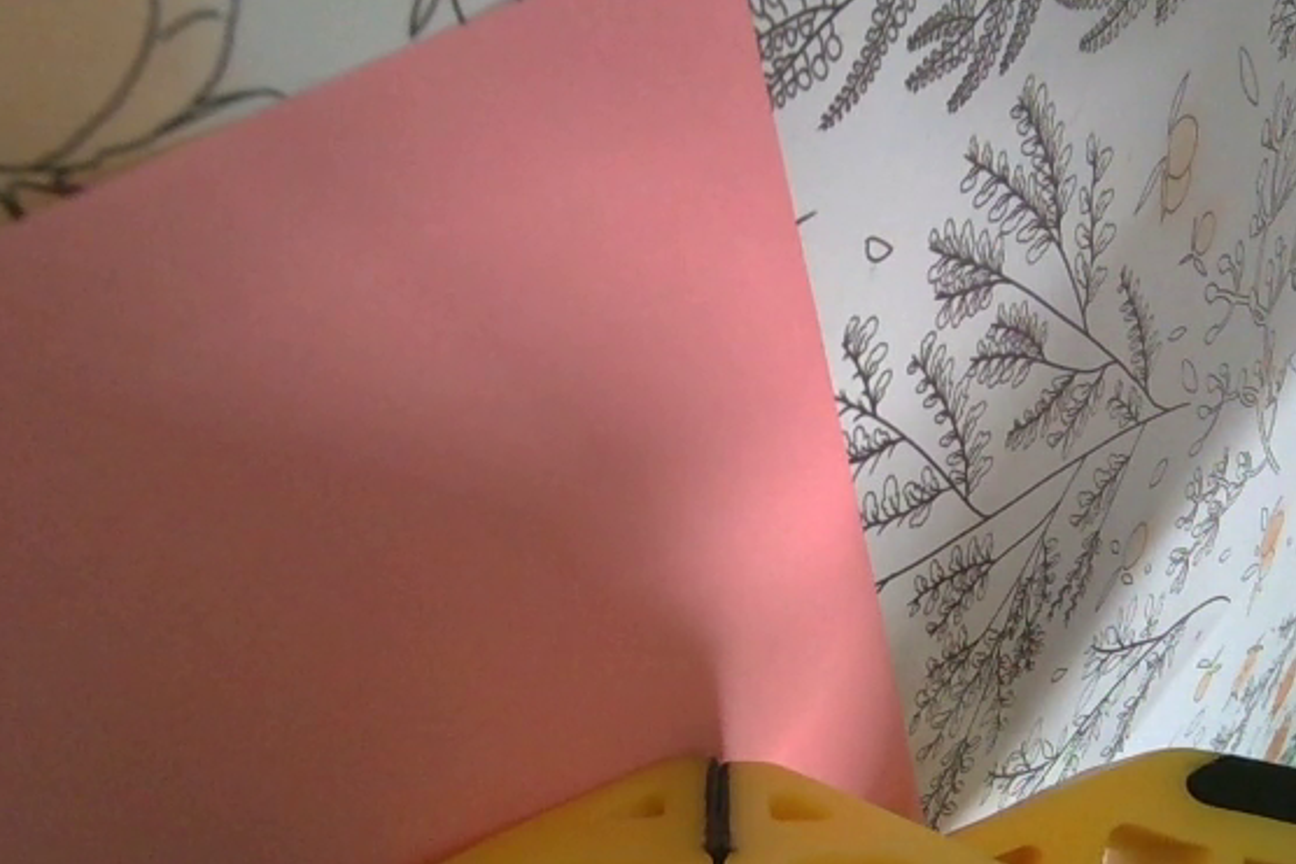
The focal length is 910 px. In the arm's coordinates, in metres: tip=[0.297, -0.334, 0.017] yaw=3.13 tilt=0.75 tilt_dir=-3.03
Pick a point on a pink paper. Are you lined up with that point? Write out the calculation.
Pink paper: at (397, 490)
Going straight down, the gripper lands at: (703, 797)
Offset right in the picture: about -0.029 m
Offset up in the picture: about 0.044 m
Picture right, in the arm's axes = (cos(yaw), sin(yaw)) = (cos(3.13), sin(3.13)) = (-1.000, 0.012)
Picture up, in the arm's axes = (-sin(yaw), cos(yaw)) = (-0.012, -1.000)
Move = offset right * picture right + offset up * picture up = -0.029 * (-1.000, 0.012) + 0.044 * (-0.012, -1.000) = (0.028, -0.044) m
New position = tip + move = (0.297, -0.334) + (0.028, -0.044) = (0.325, -0.378) m
Distance to move = sqrt(0.028^2 + (-0.044)^2) = 0.052 m
Lined up (within 0.02 m)? 0.052 >= 0.02, so no
